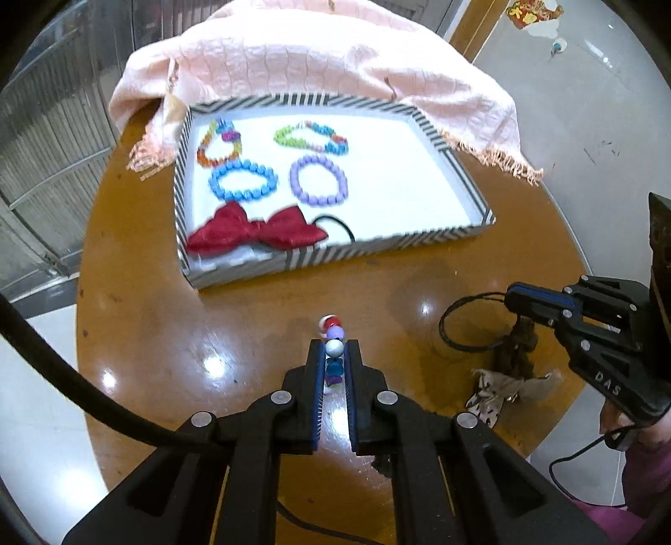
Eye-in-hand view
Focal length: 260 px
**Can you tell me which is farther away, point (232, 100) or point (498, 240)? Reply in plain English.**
Point (498, 240) is the more distant one.

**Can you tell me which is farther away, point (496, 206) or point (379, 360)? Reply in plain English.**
Point (496, 206) is the more distant one.

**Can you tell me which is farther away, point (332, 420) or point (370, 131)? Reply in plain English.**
Point (370, 131) is the more distant one.

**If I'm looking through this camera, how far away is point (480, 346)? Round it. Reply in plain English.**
It's 23 centimeters away.

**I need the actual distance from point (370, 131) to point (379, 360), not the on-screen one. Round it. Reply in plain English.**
Best guess: 30 centimeters.

